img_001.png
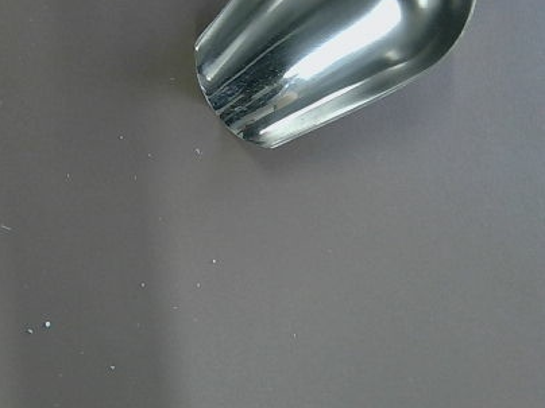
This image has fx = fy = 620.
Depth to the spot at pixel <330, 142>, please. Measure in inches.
Roughly 13.8 inches.
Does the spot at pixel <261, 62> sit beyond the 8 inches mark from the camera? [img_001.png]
Yes.
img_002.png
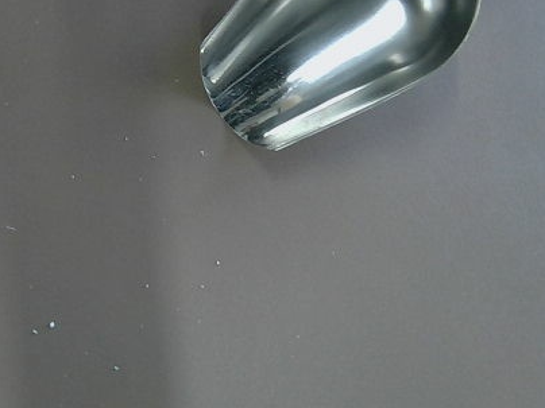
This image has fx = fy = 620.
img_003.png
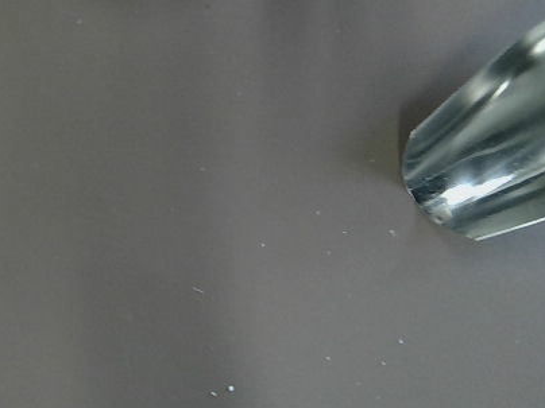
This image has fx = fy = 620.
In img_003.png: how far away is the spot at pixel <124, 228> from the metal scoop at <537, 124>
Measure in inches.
Roughly 9.2 inches.
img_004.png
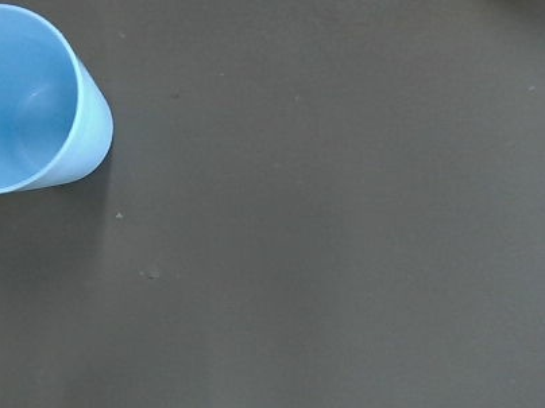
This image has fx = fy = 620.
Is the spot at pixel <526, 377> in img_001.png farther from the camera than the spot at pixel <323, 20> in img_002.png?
Yes.
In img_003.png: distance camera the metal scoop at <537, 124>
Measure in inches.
Roughly 13.3 inches.
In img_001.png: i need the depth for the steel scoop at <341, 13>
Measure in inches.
Roughly 12.4 inches.
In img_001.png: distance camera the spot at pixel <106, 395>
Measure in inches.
Roughly 14.0 inches.
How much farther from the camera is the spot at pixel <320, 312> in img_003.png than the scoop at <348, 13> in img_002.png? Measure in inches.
2.2 inches.
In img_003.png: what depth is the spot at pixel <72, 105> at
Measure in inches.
Roughly 14.4 inches.
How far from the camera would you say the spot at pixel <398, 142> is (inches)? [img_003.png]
Roughly 14.5 inches.
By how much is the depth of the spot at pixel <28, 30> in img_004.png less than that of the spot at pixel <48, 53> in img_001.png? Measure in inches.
3.3 inches.
